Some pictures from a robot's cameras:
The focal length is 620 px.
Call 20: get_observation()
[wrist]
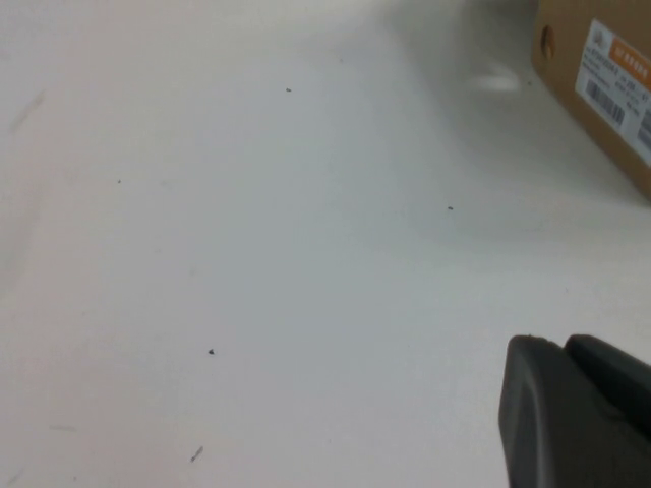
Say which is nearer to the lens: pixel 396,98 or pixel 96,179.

pixel 96,179

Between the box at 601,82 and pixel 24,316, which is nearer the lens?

pixel 24,316

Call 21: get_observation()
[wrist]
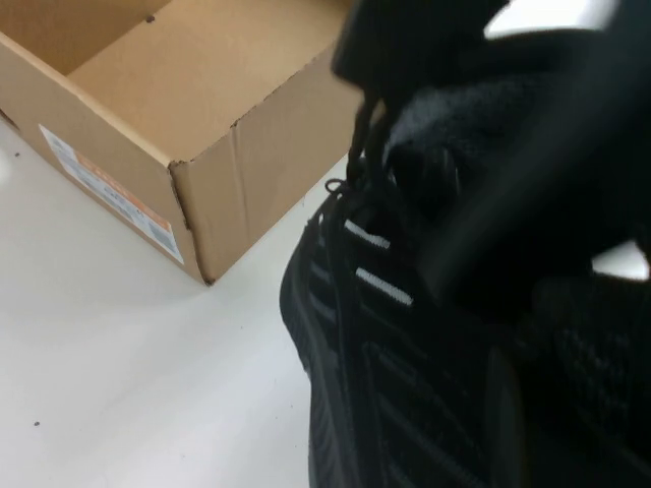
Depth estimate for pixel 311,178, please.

about 41.4 cm

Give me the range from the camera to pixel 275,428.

about 34.8 cm

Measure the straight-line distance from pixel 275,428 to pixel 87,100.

about 19.8 cm

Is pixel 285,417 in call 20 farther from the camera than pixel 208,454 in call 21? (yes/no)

no

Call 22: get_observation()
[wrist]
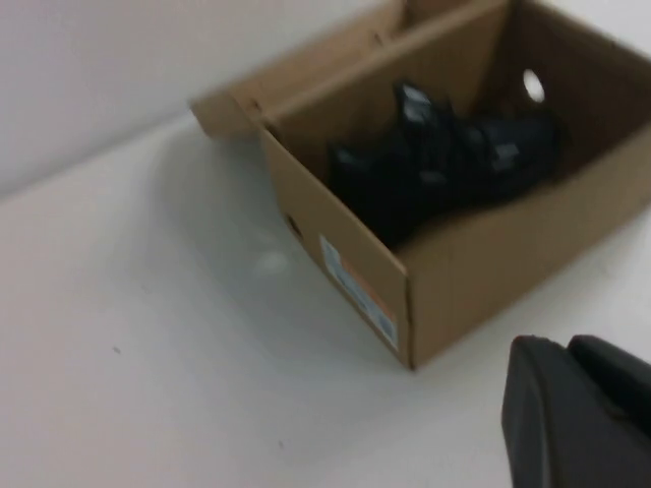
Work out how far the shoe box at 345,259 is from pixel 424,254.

about 10.7 cm

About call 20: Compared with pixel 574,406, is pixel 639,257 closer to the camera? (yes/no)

no

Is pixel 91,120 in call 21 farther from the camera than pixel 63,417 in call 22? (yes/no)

no

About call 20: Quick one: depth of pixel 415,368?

about 27.6 cm

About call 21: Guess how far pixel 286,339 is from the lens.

about 37.2 cm

